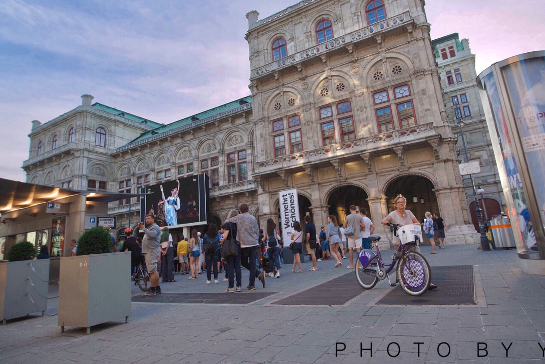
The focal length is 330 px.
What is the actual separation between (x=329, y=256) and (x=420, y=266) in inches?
508

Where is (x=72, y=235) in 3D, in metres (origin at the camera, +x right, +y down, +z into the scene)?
(-7.80, 2.05, 13.52)

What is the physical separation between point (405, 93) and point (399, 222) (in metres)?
16.4

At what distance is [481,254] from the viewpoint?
1098cm

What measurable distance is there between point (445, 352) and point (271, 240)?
819 centimetres

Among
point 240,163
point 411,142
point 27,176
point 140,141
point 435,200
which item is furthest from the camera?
point 27,176

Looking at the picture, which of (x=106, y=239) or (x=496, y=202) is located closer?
(x=106, y=239)

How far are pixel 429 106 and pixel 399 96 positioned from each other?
193cm

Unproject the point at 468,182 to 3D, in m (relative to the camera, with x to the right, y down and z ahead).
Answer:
(18.92, 0.01, 31.75)

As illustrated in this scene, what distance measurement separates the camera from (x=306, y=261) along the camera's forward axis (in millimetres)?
17382

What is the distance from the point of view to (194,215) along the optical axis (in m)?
26.7

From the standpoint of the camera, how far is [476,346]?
9.54 feet

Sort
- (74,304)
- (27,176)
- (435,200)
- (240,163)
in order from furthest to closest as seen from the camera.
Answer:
(27,176), (240,163), (435,200), (74,304)

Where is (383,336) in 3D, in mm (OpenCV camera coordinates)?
(1115, 1529, 3416)

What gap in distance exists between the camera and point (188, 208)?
2710 cm

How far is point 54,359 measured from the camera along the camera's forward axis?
391 centimetres

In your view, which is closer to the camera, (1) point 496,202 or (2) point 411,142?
(2) point 411,142

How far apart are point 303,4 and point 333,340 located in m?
25.1

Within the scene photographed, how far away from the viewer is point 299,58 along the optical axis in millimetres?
23036

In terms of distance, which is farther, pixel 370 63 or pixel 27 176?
pixel 27 176

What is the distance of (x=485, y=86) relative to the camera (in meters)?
6.83

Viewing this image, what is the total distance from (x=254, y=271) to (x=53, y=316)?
4.09 meters

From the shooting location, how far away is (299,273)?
434 inches
